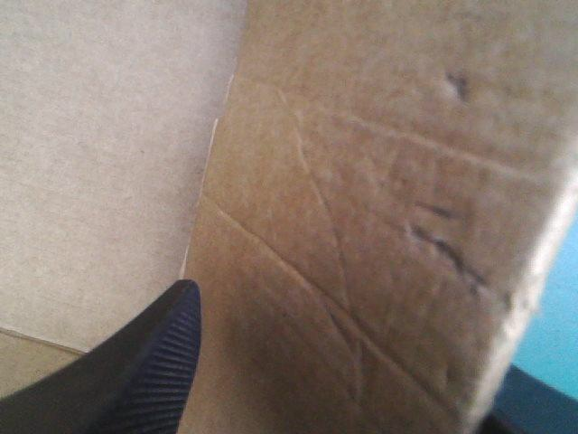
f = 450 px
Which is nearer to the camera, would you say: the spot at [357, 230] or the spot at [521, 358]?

the spot at [357, 230]

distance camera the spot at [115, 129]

16.6 cm

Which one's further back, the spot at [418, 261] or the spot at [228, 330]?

the spot at [228, 330]

